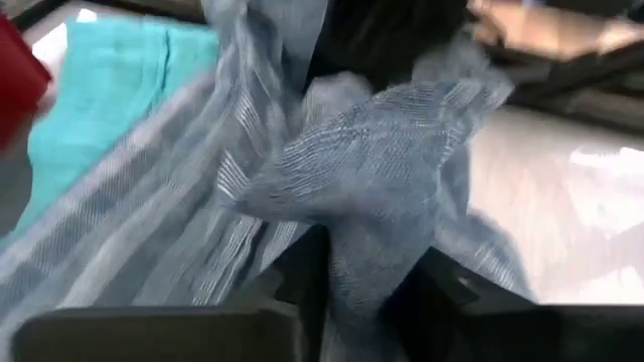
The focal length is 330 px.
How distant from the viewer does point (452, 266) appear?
7.2 cm

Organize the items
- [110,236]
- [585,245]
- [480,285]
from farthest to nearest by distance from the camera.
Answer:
1. [585,245]
2. [110,236]
3. [480,285]

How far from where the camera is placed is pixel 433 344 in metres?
0.06

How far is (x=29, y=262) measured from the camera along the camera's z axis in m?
0.10

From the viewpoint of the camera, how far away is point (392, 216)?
75 millimetres

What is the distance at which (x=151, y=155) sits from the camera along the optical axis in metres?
0.13

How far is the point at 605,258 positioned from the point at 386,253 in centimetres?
23.3

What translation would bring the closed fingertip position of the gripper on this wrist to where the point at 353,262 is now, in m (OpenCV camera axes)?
(-0.003, 0.000, -0.031)

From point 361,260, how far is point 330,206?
1.5 cm

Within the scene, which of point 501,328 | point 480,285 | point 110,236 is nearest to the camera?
point 501,328

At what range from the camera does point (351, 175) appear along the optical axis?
0.252ft

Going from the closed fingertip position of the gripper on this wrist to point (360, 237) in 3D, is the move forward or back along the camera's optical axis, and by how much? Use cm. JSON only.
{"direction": "back", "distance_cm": 3.2}

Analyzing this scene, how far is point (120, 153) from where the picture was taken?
0.12 m

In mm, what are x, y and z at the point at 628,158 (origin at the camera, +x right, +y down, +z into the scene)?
(253, -22, 269)

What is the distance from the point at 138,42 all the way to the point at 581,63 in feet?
1.03

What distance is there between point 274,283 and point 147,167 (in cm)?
8.5

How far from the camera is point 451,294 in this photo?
0.06m

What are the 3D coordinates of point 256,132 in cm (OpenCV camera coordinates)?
(-2.5, -1.9, 12.1)

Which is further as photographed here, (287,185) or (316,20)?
(316,20)

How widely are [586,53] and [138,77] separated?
0.32 metres

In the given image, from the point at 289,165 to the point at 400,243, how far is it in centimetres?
3.4

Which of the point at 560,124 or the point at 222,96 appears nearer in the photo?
the point at 222,96

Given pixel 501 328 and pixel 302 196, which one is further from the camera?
pixel 302 196

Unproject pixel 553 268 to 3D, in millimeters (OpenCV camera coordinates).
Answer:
(154, 57, 216)

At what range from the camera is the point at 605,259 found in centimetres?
22.1

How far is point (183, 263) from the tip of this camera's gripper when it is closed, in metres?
0.06

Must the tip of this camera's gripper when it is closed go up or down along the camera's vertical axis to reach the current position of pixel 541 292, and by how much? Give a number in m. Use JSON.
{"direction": "down", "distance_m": 0.051}
